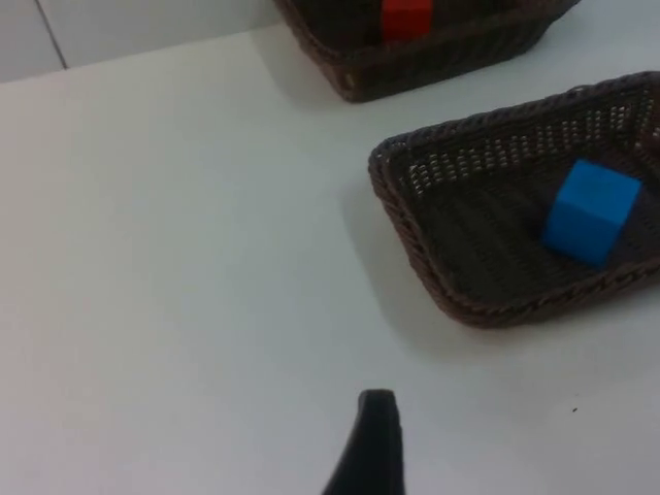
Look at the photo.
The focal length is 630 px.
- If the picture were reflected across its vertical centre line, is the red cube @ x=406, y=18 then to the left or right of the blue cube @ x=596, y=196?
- right
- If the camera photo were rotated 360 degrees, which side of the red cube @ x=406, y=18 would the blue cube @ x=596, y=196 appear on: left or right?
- right
